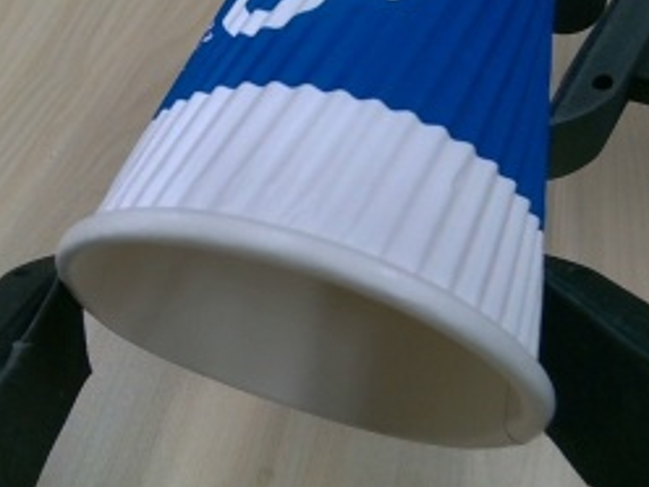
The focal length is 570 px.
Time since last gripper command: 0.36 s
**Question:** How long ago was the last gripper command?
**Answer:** 0.36 s

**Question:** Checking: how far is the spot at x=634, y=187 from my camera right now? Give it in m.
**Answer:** 0.308

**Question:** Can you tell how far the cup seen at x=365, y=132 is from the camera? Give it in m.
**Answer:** 0.067

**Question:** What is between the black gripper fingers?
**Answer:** a blue and white paper cup

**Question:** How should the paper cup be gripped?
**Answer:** gently, so it isn't crushed

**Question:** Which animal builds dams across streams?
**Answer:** the beaver

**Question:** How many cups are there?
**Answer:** one

